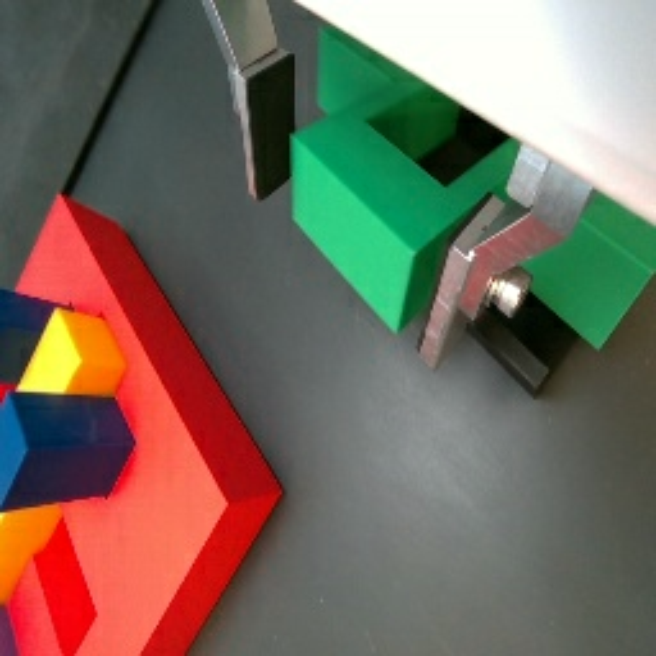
Quick check: how far is pixel (616, 472) from pixel (334, 534)?
[A] 7.7 inches
[B] 16.0 inches
[C] 5.3 inches
[D] 11.1 inches
[C]

Quick check: how far is pixel (39, 580) from pixel (449, 114)?
[A] 27.6 inches
[B] 12.5 inches
[C] 18.6 inches
[D] 41.0 inches
[B]

Quick check: how far is pixel (183, 383) from pixel (452, 111)?
[A] 4.5 inches
[B] 7.3 inches
[B]

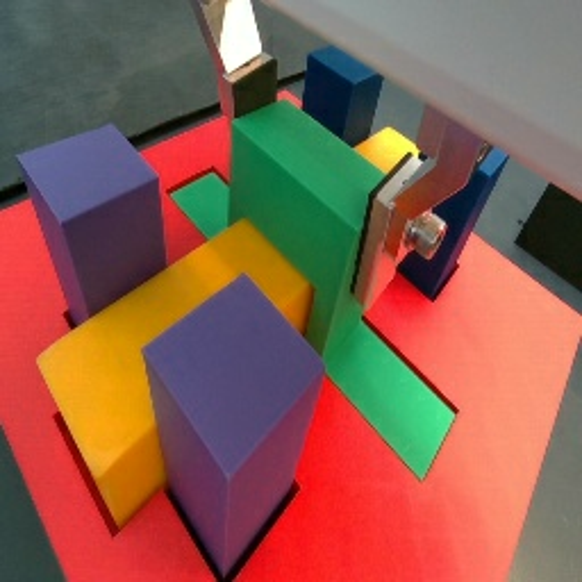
Quick check: how far is pixel (408, 219) from pixel (358, 194)?
[A] 0.9 inches
[B] 1.9 inches
[A]

Quick check: how far is pixel (39, 37) from pixel (326, 514)?
[A] 12.2 inches
[B] 24.0 inches
[A]

Quick check: how far is pixel (310, 323) from pixel (460, 428)?
[A] 1.3 inches
[B] 11.5 inches
[C] 2.7 inches
[D] 5.6 inches
[C]

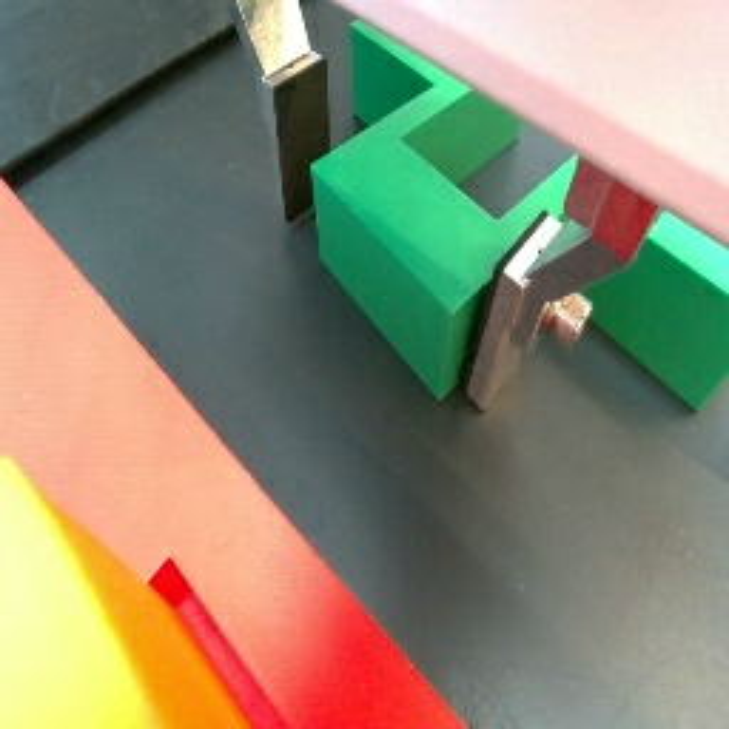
Quick check: how far is pixel (533, 35) from pixel (516, 229)?
[A] 1.9 inches
[B] 2.7 inches
[C] 5.5 inches
[D] 3.8 inches
[B]

Quick check: how far is pixel (132, 186) from pixel (195, 311)?
[A] 4.7 inches
[B] 2.6 inches
[C] 8.3 inches
[D] 14.7 inches
[B]

Quick check: how far is pixel (49, 226) from pixel (431, 160)?
[A] 5.9 inches
[B] 10.2 inches
[C] 17.4 inches
[D] 3.5 inches
[A]

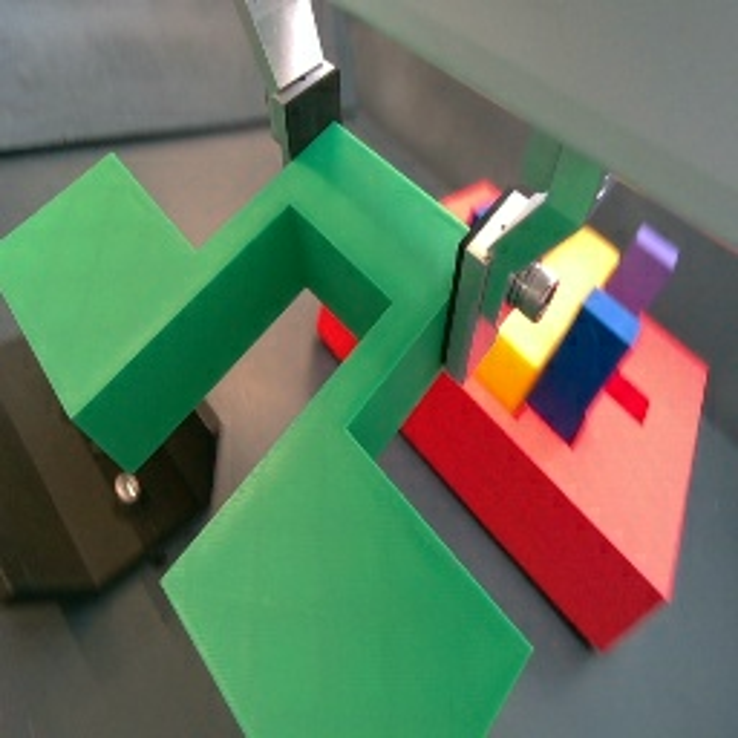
Quick check: how far is pixel (82, 514) from pixel (102, 667)?
[A] 2.0 inches
[B] 3.2 inches
[A]

Quick check: how far is pixel (520, 105) from pixel (658, 595)?
[A] 8.5 inches
[B] 53.6 inches
[C] 29.1 inches
[D] 15.8 inches
[A]

Quick check: how far is pixel (652, 552) from pixel (396, 154)?
[A] 32.8 inches
[B] 4.8 inches
[C] 9.2 inches
[D] 17.3 inches
[D]

